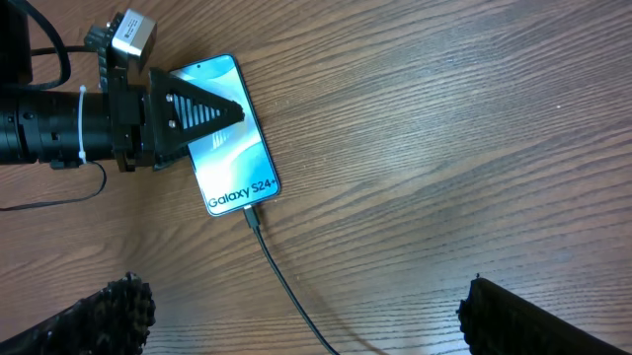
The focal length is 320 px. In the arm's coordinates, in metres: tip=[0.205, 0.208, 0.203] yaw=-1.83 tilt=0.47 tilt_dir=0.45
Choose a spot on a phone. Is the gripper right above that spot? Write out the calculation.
Phone: at (233, 168)
Spot straight below the gripper: (387, 197)
Offset right in the picture ≈ -0.154 m
Offset up in the picture ≈ 0.025 m
Picture right, in the arm's axes = (cos(yaw), sin(yaw)) = (cos(-1.83), sin(-1.83)) = (-0.256, -0.967)
Picture up, in the arm's axes = (-sin(yaw), cos(yaw)) = (0.967, -0.256)
Move = offset right × picture right + offset up × picture up = -0.154 × (-0.256, -0.967) + 0.025 × (0.967, -0.256) = (0.064, 0.143) m
New position = tip + move = (0.205, 0.208) + (0.064, 0.143) = (0.269, 0.351) m
Distance to move = √(0.064² + 0.143²) = 0.157 m
Lined up (within 0.02 m)? 0.157 ≥ 0.02, so no
